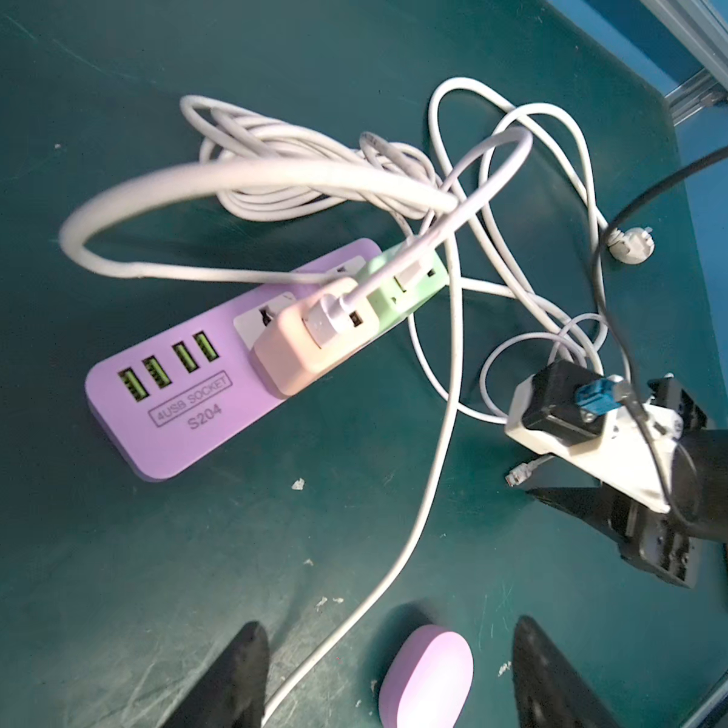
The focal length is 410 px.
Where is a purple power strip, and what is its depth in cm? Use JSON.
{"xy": [194, 404], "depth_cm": 16.5}
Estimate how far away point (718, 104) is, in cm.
57.5
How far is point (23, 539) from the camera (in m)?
0.15
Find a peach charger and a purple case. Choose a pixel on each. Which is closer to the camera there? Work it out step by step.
Peach charger: at (299, 354), depth ≈ 14.9 cm
Purple case: at (426, 679), depth ≈ 21.7 cm
Depths: 14.9 < 21.7
Answer: peach charger
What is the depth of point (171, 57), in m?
0.21
